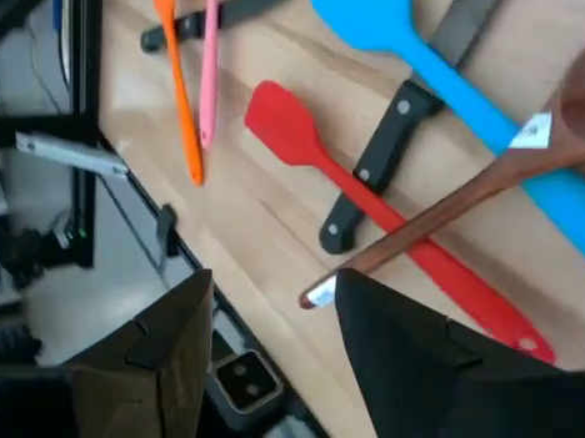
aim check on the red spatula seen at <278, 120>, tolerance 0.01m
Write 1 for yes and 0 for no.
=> 0
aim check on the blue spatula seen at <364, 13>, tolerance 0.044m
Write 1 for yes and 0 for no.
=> 0
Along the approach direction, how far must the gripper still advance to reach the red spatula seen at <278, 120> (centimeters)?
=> 15.7cm.
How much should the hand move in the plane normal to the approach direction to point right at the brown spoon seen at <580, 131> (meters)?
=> Right by 0.103m, up by 0.036m.
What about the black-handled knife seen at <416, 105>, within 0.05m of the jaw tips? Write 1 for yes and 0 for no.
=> 0
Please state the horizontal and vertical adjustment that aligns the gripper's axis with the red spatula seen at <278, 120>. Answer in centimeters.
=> Right by 1.6cm, up by 2.3cm.
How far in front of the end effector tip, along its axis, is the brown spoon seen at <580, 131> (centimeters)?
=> 3.6cm.
